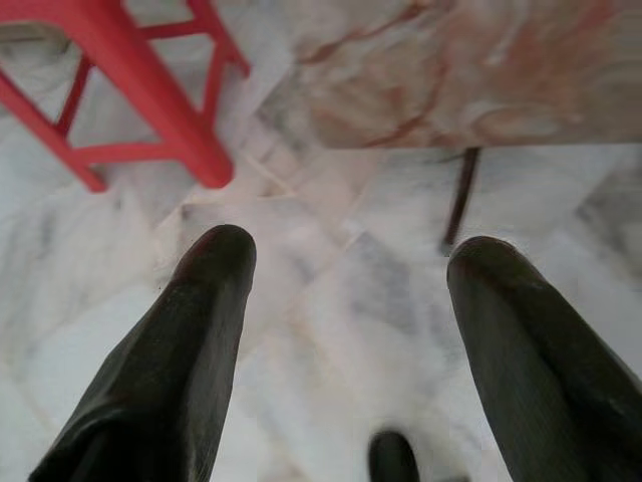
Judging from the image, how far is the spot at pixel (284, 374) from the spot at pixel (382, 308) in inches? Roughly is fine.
8 in
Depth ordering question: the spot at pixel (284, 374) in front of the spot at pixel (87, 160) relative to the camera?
yes
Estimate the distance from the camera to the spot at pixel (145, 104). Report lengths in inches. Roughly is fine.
26 in
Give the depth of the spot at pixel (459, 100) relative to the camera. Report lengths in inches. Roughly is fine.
17 in
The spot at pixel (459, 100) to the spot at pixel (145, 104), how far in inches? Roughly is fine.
19 in
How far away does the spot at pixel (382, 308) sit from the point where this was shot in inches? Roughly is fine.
27 in
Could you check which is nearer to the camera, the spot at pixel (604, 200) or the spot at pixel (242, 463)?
the spot at pixel (242, 463)
